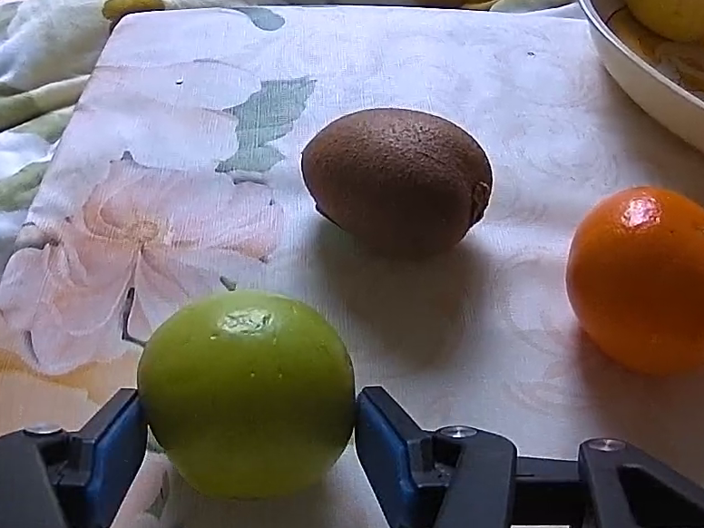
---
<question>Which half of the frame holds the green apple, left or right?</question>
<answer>left</answer>
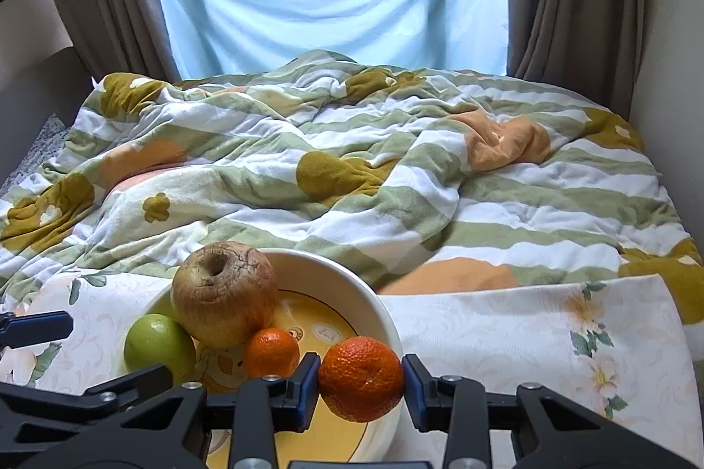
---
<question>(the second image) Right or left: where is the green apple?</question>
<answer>left</answer>
